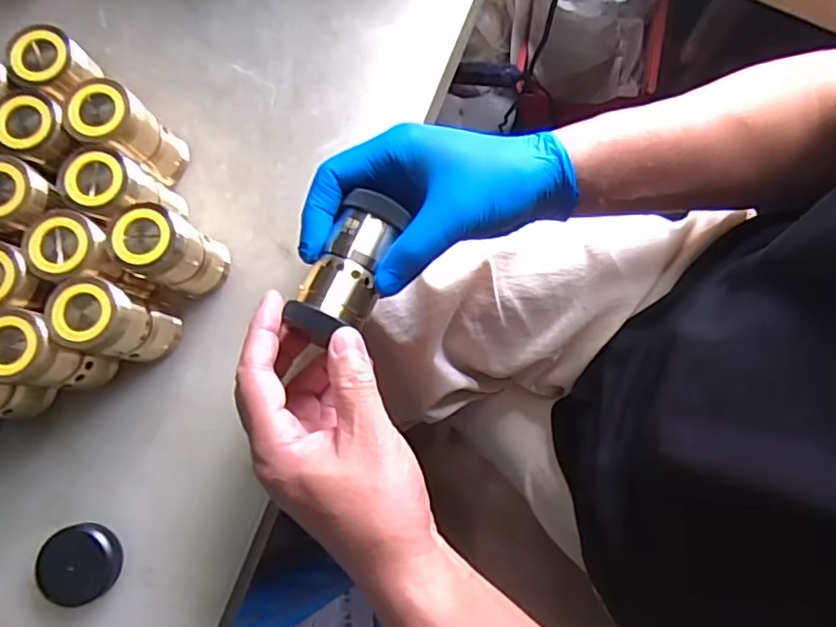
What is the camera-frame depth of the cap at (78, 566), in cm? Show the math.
Edges: (34, 566), (123, 566)
Physical size across the line of sight ≈ 5.2 cm
Size in the image = 123 - 34 = 89 px
Focal length ≈ 590 px
Depth = focal length × physical size / size in the image = 590 × 5.2 / 89 = 34.5 cm
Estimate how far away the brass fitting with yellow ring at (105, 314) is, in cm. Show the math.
Edges: (46, 303), (180, 336)
Physical size across the line of sight ≈ 8.2 cm
Size in the image = √((180 - 46)² + (336 - 303)²) = 138 px
Depth = focal length × physical size / size in the image = 590 × 8.2 / 138 = 35.1 cm
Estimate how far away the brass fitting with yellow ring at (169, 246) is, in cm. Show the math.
Edges: (112, 222), (224, 280)
Physical size across the line of sight ≈ 7.5 cm
Size in the image = √((224 - 112)² + (280 - 222)²) = 126 px
Depth = focal length × physical size / size in the image = 590 × 7.5 / 126 = 35.1 cm
